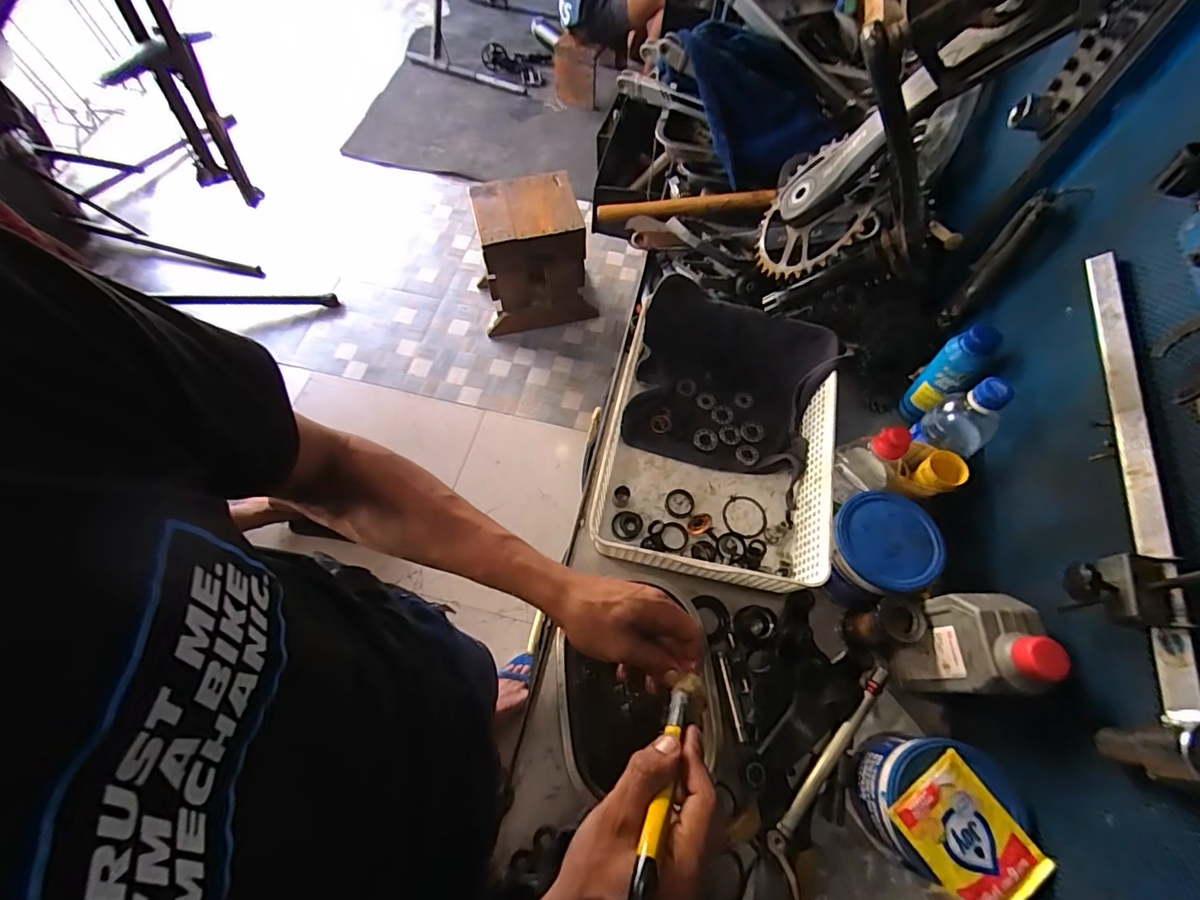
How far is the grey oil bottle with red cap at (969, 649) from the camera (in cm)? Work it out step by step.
Edges: (890, 661), (1071, 661)
Actual size parallel to the image plane ≈ 16.3 cm
Apparent size = 1071 - 890 = 181 px
Focal length ≈ 510 px
Depth = focal length * actual size / apparent size = 510 * 16.3 / 181 = 45.9 cm
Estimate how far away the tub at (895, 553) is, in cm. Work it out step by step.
Edges: (833, 547), (945, 547)
Actual size parallel to the image plane ≈ 12.0 cm
Apparent size = 945 - 833 = 112 px
Depth = focal length * actual size / apparent size = 510 * 12.0 / 112 = 54.6 cm
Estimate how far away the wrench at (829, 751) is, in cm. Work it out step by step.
Edges: (882, 667), (772, 850)
Actual size parallel to the image plane ≈ 20.5 cm
Apparent size = sqrt((882 - 772)^2 + (850 - 667)^2) = 214 px
Depth = focal length * actual size / apparent size = 510 * 20.5 / 214 = 48.9 cm
